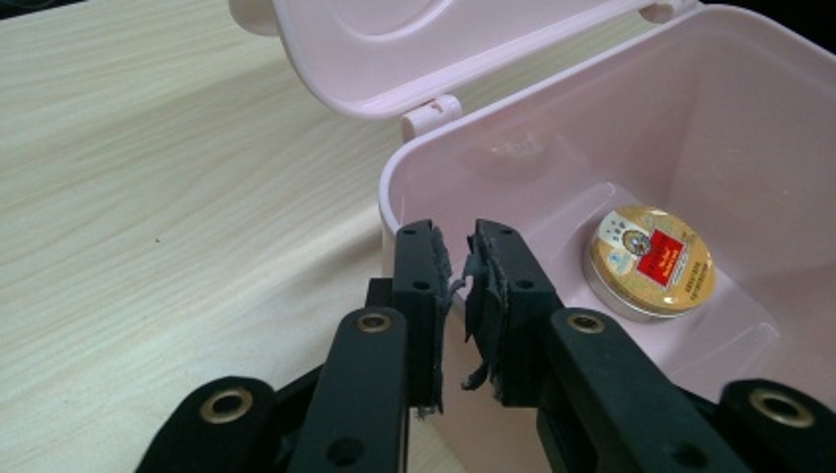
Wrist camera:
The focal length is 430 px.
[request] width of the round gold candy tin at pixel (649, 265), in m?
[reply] 0.068 m or so.
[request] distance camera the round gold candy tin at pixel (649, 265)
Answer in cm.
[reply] Roughly 23.9 cm.
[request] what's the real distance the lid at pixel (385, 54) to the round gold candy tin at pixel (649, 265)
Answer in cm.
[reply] Straight line: 18.8 cm.
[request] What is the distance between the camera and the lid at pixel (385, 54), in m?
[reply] The camera is 0.139 m from the lid at pixel (385, 54).
